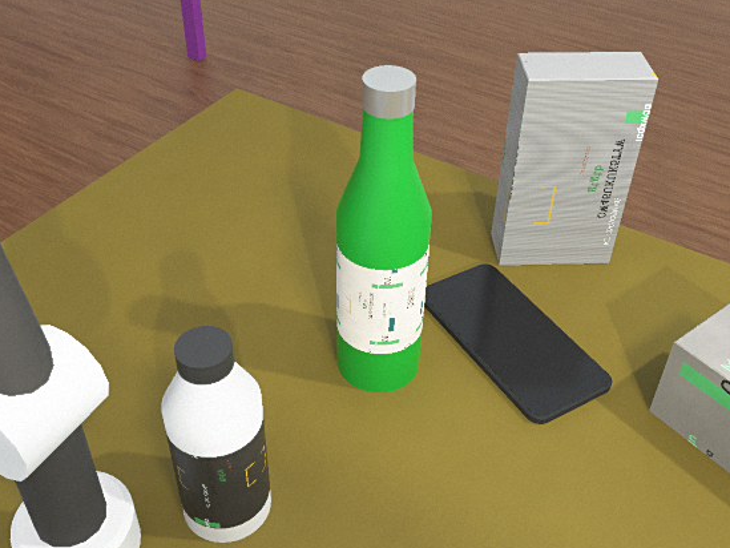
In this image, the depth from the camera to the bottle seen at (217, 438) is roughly 44.9 cm.
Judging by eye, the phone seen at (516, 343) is 63.0 cm from the camera.
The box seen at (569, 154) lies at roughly 63.7 cm from the camera.
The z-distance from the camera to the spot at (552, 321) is 64.9 cm.
